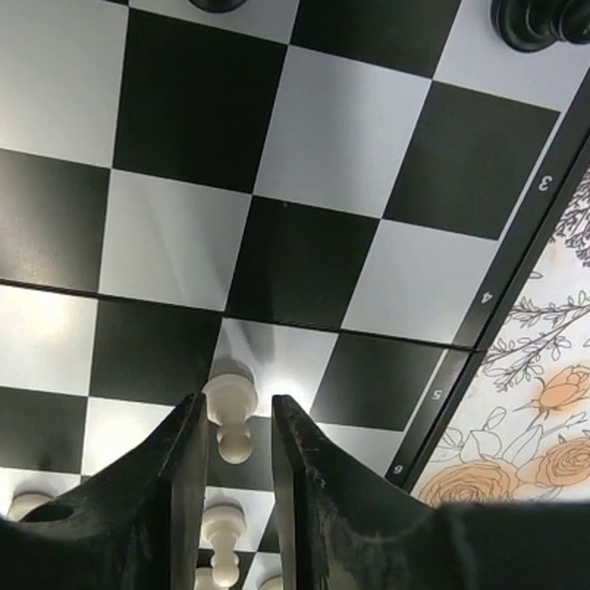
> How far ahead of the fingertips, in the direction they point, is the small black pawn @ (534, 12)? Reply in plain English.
About 0.03 m, forward only.
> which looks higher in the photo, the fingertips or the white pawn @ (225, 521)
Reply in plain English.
The fingertips are higher in the photo.
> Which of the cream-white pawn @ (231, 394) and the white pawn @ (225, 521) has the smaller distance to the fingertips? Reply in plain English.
closer: the cream-white pawn
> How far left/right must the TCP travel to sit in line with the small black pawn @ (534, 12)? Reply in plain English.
Probably 0.06 m right.
